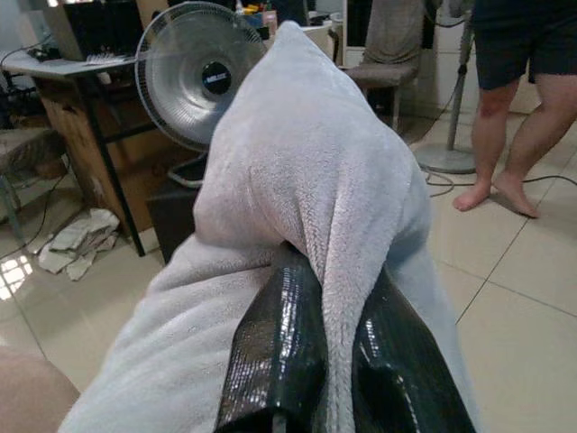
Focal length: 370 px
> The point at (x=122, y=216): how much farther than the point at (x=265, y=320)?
Around 49.9 inches.
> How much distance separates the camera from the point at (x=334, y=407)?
Around 2.4 inches.
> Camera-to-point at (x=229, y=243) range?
Around 4.9 inches.
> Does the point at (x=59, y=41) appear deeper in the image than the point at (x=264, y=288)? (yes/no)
Yes.
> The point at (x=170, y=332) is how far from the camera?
Around 4.9 inches.
